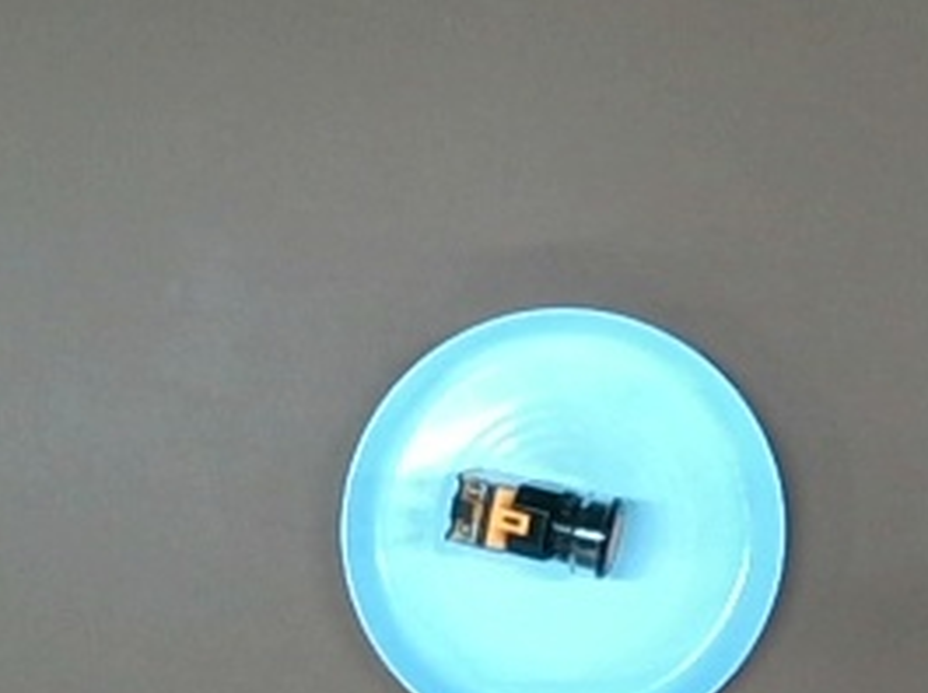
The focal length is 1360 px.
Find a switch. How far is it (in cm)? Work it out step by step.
Position in the image: (541, 526)
Opposite edges: (452, 503), (609, 539)
Size in pixels = sqrt((609 - 452)^2 + (539 - 503)^2) = 161 px
Physical size ≈ 6.5 cm
Depth = focal length * physical size / size in pixels = 1360 * 6.5 / 161 = 54.9 cm
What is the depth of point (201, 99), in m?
0.588
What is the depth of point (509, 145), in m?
0.586
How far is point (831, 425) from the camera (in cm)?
58.4
